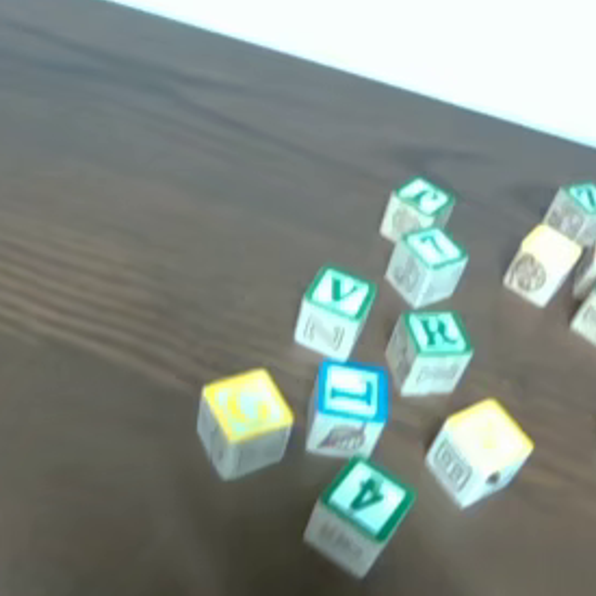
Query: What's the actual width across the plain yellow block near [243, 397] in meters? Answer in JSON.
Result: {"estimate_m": 0.029}
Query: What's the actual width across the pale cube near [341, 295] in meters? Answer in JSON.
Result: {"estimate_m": 0.031}
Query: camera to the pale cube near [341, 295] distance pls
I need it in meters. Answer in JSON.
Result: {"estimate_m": 0.349}
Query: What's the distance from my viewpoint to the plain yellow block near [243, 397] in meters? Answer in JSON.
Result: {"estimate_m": 0.298}
